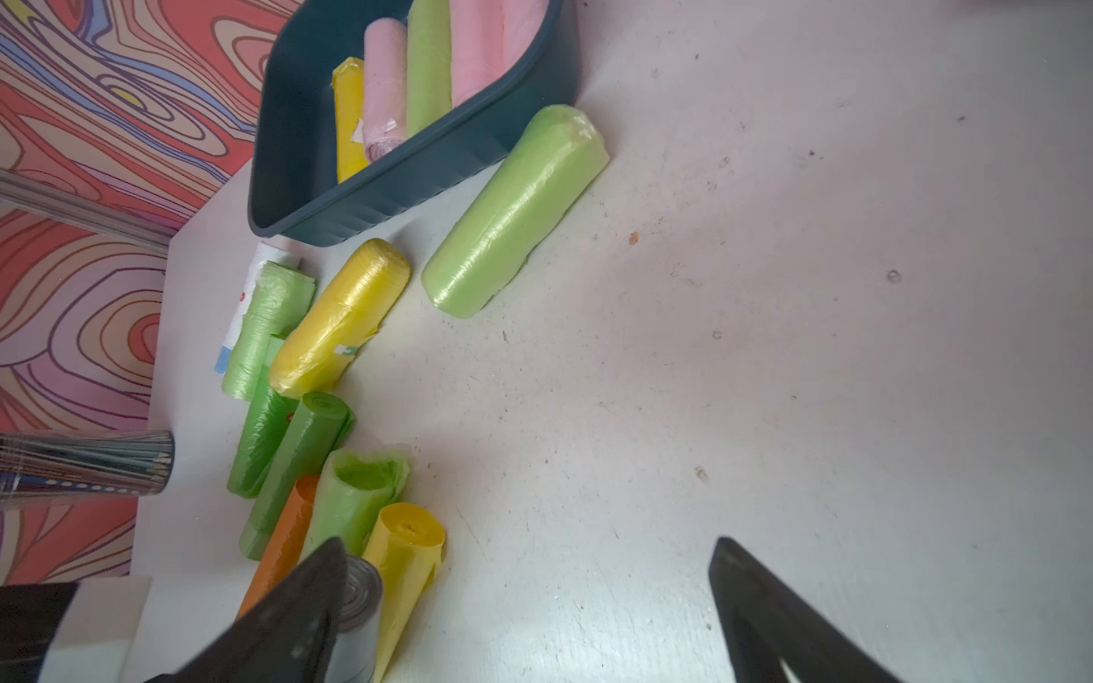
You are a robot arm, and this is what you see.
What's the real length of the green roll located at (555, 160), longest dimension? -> 0.152 meters
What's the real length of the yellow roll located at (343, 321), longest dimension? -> 0.163 meters
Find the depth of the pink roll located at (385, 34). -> 0.355 meters
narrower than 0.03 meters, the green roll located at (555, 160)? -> no
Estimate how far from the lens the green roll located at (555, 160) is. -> 0.243 meters
